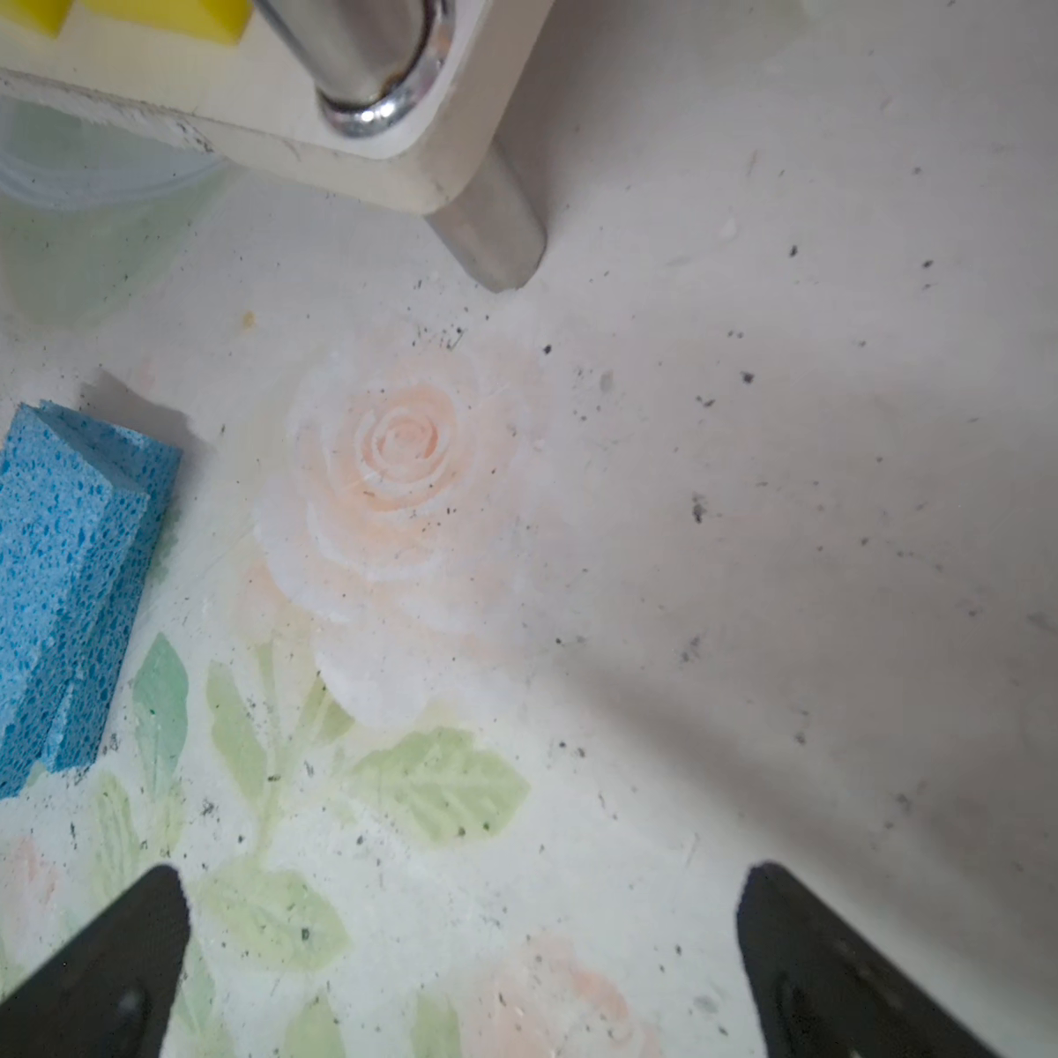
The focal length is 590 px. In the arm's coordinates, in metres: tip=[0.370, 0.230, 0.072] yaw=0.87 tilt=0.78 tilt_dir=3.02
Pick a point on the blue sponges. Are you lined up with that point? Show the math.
Blue sponges: pixel (45, 605)
Going straight down, the gripper lands at: (571, 814)
Offset right in the image ≈ -0.174 m
Offset up in the image ≈ 0.055 m
Image right, in the arm's axes = (cos(yaw), sin(yaw)) = (cos(0.87), sin(0.87)) = (0.645, 0.764)
Image up, in the arm's axes = (-sin(yaw), cos(yaw)) = (-0.764, 0.645)
Move = offset right × image right + offset up × image up = -0.174 × (0.645, 0.764) + 0.055 × (-0.764, 0.645) = (-0.154, -0.097) m
Goal = tip + move = (0.370, 0.230) + (-0.154, -0.097) = (0.216, 0.133) m
Distance to move = √((-0.154)² + (-0.097)²) = 0.182 m
Lined up (within 0.02 m)? 0.182 ≥ 0.02, so no
